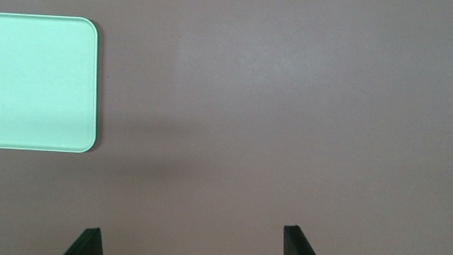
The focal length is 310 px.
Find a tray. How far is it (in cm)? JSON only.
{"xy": [25, 67], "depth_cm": 60.8}
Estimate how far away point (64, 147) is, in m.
0.624
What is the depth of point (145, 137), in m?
0.625
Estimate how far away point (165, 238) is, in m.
0.647
